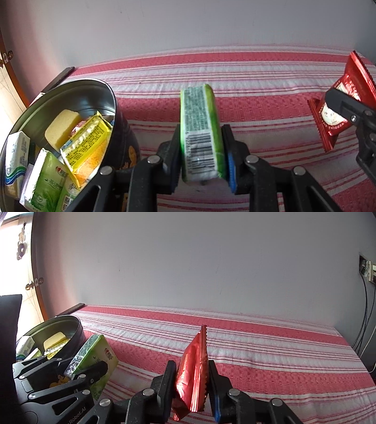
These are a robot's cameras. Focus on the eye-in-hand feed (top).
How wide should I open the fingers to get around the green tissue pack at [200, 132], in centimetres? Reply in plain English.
The green tissue pack at [200, 132] is roughly 2.7 cm across.

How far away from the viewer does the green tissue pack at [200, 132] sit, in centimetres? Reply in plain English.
From the lens, the green tissue pack at [200, 132] is about 10.0 cm away.

